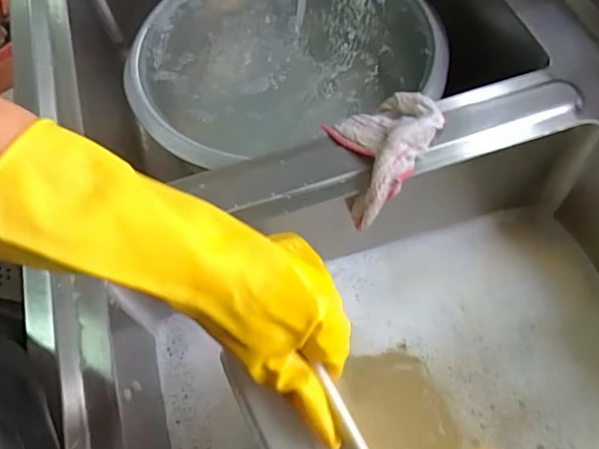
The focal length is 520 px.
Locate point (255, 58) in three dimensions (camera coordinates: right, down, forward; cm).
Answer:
(-5.9, -22.2, 69.3)

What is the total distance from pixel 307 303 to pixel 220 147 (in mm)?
361

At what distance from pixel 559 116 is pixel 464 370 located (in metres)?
0.281

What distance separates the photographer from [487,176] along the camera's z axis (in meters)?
0.604

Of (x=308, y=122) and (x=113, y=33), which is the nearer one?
(x=308, y=122)

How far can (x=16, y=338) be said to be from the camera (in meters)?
0.417

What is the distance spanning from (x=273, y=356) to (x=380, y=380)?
0.297m

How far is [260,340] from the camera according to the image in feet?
0.965

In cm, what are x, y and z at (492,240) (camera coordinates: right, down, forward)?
(23.3, 2.0, 62.3)

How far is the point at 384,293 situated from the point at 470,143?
0.658 feet

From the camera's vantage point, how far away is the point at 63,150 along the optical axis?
27.5 centimetres

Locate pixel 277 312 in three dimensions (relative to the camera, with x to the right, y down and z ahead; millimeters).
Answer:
(-12, 50, 292)

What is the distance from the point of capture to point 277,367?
30.6 centimetres

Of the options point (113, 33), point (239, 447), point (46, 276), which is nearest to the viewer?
point (46, 276)

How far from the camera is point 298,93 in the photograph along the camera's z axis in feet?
2.156

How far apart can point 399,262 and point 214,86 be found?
1.076 feet

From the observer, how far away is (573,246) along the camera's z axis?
60.6 cm

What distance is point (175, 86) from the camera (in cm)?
68.3

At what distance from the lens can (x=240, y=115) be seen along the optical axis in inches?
25.52

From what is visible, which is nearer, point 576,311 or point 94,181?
point 94,181

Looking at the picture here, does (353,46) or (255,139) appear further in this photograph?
(353,46)

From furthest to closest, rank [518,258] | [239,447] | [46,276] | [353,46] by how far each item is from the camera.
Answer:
[353,46]
[518,258]
[239,447]
[46,276]

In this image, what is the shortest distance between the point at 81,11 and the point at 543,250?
766 millimetres
